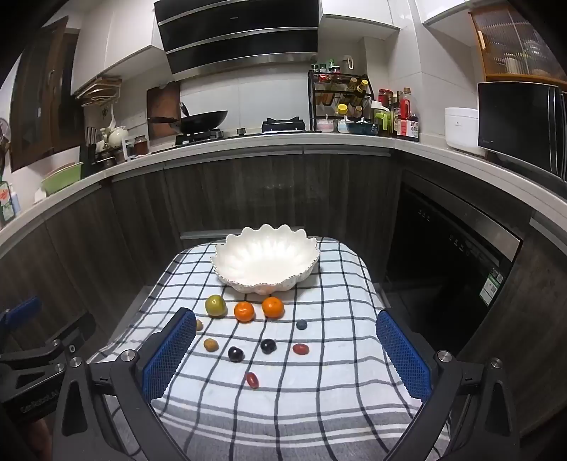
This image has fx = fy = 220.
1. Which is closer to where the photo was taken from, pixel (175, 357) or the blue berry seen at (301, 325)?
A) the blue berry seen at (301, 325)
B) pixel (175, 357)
B) pixel (175, 357)
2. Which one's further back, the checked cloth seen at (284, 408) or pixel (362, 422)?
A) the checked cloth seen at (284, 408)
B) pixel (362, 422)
A) the checked cloth seen at (284, 408)
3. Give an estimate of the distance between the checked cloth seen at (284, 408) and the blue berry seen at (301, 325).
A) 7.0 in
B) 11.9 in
A) 7.0 in
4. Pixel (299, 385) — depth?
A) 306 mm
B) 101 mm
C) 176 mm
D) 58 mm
A) 306 mm
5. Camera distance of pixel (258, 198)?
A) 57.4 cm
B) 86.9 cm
B) 86.9 cm
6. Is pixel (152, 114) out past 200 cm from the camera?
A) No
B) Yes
A) No
